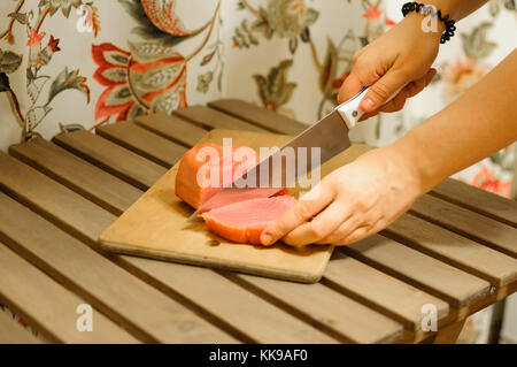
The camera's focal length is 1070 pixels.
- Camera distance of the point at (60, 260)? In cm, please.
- 110.4 centimeters.
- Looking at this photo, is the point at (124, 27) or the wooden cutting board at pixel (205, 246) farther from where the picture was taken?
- The point at (124, 27).
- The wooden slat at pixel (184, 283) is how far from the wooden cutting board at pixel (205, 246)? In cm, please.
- 6.2 centimeters.
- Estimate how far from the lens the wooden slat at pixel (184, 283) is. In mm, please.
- 1081 millimeters.
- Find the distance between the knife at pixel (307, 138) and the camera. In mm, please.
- 1217 millimeters.
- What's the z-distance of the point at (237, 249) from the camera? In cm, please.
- 113.1 centimeters.
